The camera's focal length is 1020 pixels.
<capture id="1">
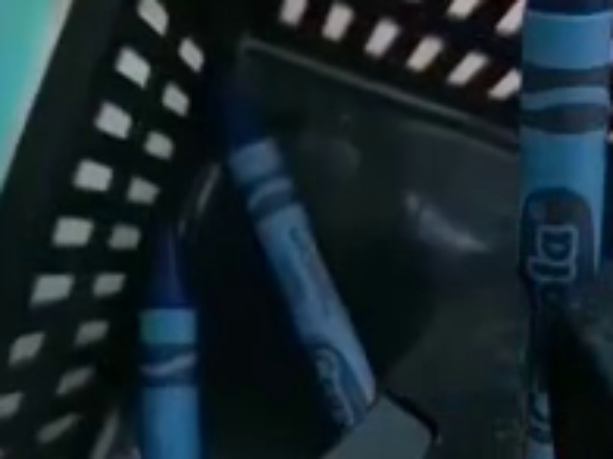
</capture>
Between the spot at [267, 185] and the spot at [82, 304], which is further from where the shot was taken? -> The spot at [267, 185]
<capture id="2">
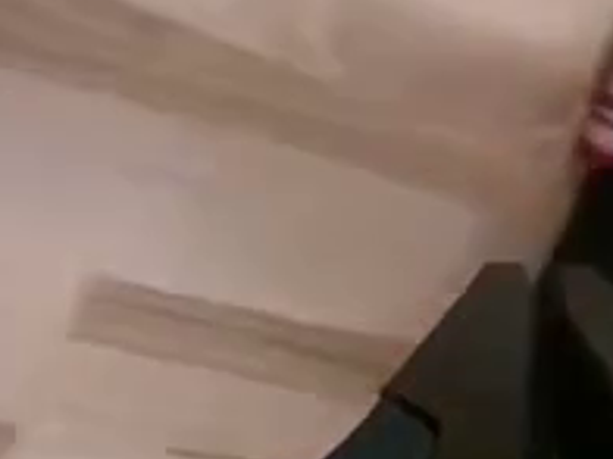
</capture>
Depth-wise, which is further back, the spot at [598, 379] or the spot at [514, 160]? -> The spot at [514, 160]
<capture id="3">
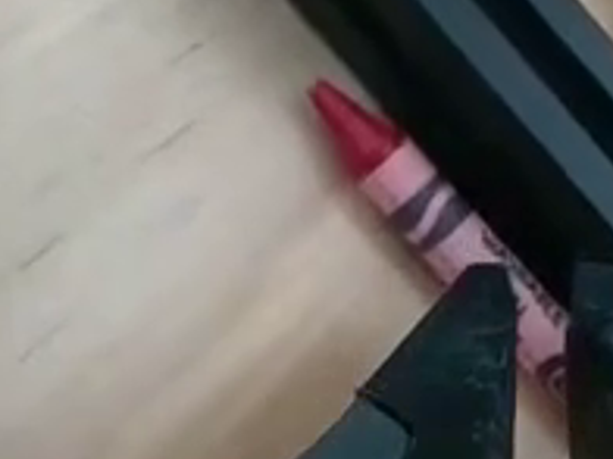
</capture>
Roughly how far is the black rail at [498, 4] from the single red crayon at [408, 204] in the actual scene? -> Around 2.7 cm
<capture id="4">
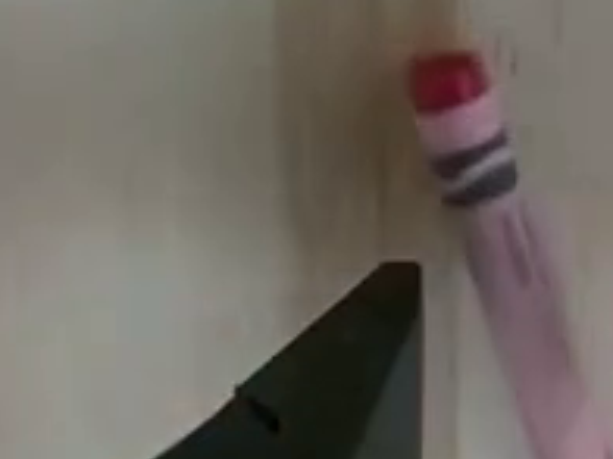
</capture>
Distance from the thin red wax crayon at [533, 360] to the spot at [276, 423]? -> Around 5.6 cm
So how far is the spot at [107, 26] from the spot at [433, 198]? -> Around 3.9 cm
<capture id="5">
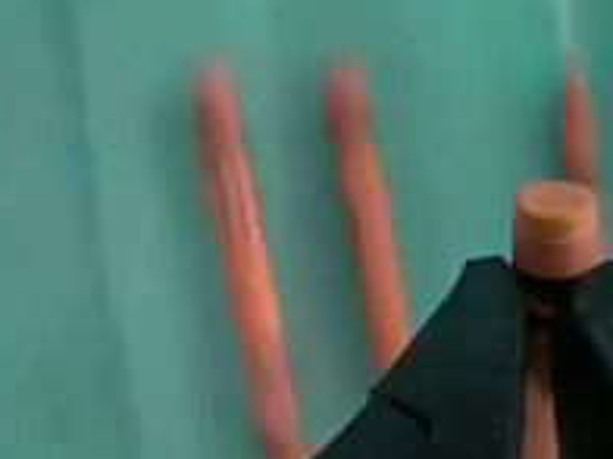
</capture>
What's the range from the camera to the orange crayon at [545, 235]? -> Around 9.8 cm
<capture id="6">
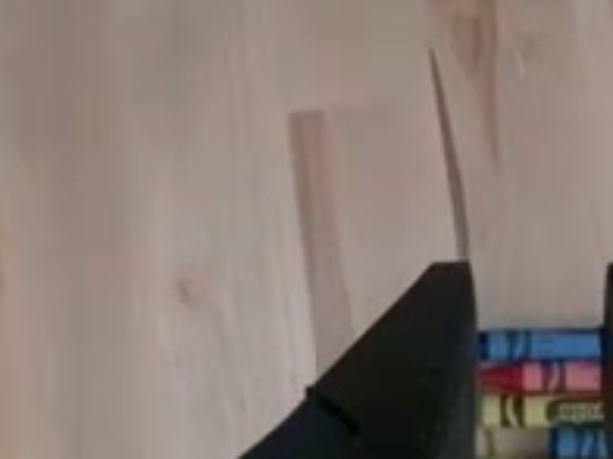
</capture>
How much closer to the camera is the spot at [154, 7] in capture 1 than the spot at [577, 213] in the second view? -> 9.2 cm
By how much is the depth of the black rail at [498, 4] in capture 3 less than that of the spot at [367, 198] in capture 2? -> 7.1 cm
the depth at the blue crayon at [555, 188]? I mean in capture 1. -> Around 10.1 cm
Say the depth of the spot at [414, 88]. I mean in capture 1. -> Around 16.1 cm
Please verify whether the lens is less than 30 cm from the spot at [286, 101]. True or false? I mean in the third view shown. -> True
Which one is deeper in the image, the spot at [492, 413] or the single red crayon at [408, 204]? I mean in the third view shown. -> The single red crayon at [408, 204]
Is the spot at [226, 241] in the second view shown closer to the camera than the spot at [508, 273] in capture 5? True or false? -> False
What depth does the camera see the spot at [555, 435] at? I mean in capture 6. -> Around 26.9 cm
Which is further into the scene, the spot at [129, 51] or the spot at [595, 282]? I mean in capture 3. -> The spot at [129, 51]
